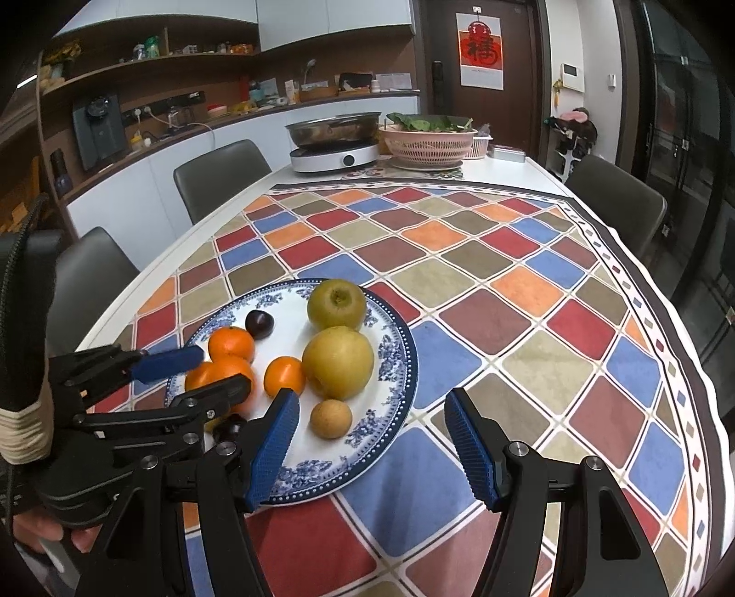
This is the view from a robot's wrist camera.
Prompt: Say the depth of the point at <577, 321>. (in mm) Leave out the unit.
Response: 231

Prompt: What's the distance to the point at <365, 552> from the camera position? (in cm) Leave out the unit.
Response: 12

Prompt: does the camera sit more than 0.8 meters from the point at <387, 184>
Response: nope

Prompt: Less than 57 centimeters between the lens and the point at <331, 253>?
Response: yep

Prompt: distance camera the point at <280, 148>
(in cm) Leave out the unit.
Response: 151

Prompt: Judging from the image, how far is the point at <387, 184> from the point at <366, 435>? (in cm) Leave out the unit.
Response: 51

